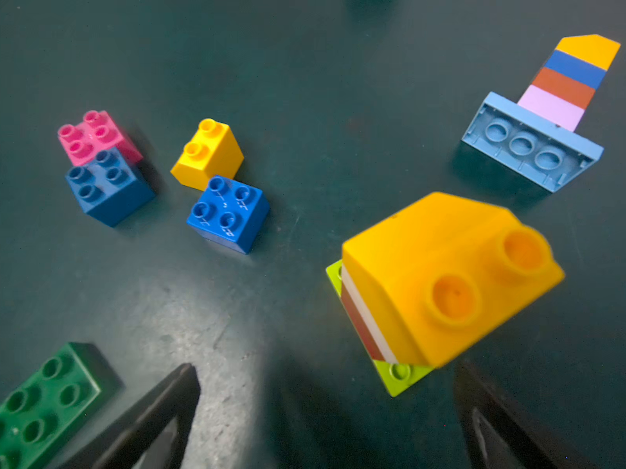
* **lateral correction for the green brick seen at (26, 430):** 132 mm left
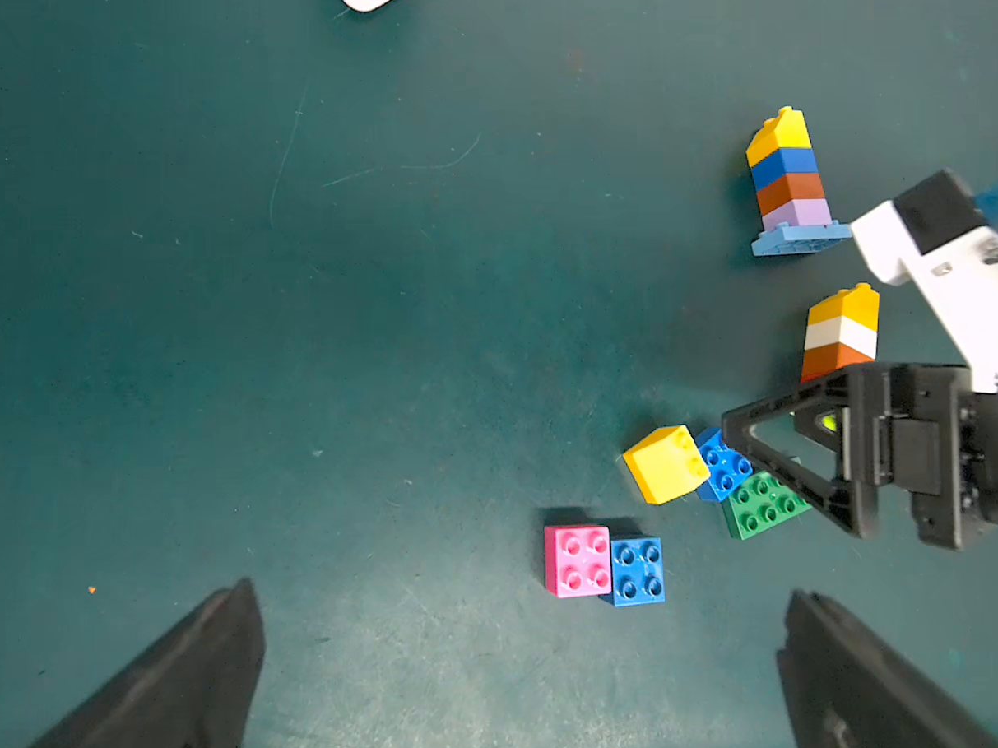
* **lateral correction for the pink brick seen at (577, 543):** 29 mm right
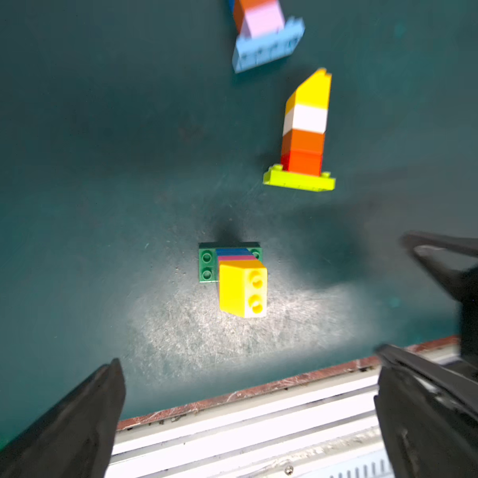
* **lateral correction for the yellow brick seen at (242, 276):** 6 mm left
